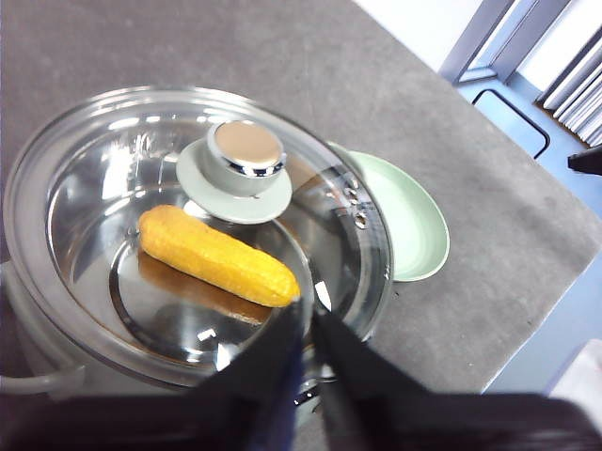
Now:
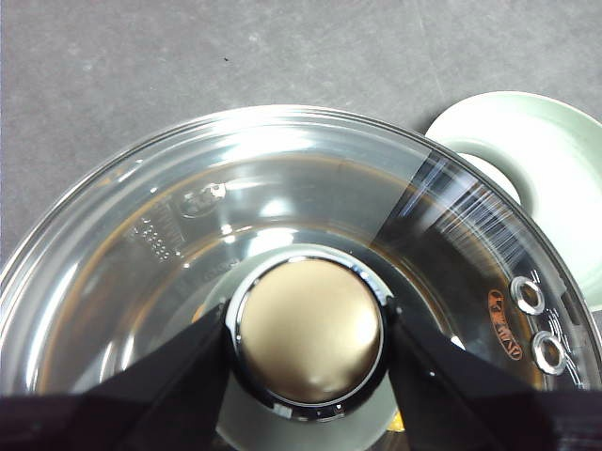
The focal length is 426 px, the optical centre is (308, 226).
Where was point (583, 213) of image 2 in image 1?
[404, 234]
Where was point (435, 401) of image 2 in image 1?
on the gripper
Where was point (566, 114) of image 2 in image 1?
[397, 175]
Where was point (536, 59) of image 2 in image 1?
[382, 144]
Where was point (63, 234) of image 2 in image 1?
[78, 120]
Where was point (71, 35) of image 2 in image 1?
[43, 45]
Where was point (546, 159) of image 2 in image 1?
[384, 199]
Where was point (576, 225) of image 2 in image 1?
[399, 240]
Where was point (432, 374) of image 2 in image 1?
on the gripper
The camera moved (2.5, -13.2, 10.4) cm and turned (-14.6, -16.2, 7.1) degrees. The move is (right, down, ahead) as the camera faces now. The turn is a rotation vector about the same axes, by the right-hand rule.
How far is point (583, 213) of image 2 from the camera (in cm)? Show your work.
Same point in image 1: (404, 234)
Lens distortion: small
With the camera's turn undone = (404, 234) rotated by (14.6, 16.2, -7.1) degrees = (542, 95)
Disparity in y = 95 - 213 = -118 px
Pixels from centre = 95 - 226 = -131 px
Depth = (focal length × move down - pixels from centre × move ahead) / disparity = (426 × (-13.2) - (-131) × 10.4) / (-118) = (-5623.2 - (-1362.4)) / (-118) = -4260.8 / (-118) = 36.1 cm
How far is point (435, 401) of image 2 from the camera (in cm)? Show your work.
Same point in image 1: it moves with the camera, so can't triangulate
Estimated depth ≈ 8.6 cm
